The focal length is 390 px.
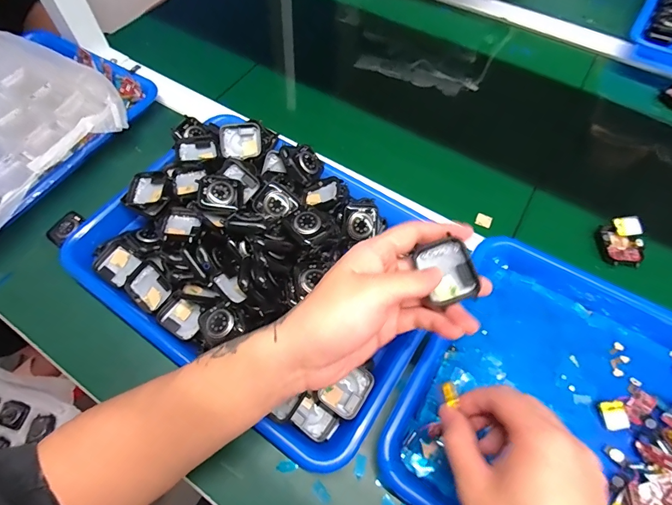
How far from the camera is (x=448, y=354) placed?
1.161 feet

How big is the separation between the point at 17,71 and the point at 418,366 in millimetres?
576

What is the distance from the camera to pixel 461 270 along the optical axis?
27.6 centimetres

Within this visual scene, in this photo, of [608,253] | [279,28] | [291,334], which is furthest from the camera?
[279,28]

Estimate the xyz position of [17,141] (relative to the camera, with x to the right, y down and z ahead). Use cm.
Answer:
(-35.6, -12.3, 41.0)

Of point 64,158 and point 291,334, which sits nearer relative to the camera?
point 291,334

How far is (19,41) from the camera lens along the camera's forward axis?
1.512ft

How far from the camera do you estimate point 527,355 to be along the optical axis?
14.05 inches

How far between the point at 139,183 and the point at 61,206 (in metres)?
0.11

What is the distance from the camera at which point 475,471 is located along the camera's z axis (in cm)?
24.4

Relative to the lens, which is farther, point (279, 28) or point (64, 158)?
point (279, 28)

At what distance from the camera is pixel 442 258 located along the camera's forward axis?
0.915 feet

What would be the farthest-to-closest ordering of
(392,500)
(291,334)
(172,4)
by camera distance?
(172,4) → (392,500) → (291,334)

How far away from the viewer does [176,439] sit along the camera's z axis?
0.25 metres

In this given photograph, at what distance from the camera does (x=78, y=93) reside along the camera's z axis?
426mm

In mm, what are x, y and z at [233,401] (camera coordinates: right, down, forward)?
(-66, 96, 247)

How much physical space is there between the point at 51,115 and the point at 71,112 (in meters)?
0.02

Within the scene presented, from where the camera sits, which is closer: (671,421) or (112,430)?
(112,430)

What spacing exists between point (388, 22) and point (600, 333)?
629 mm

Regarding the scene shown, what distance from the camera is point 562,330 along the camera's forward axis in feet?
1.22

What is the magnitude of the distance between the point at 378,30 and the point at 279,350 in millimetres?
709

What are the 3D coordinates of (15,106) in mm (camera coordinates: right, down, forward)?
(-379, -172, 434)
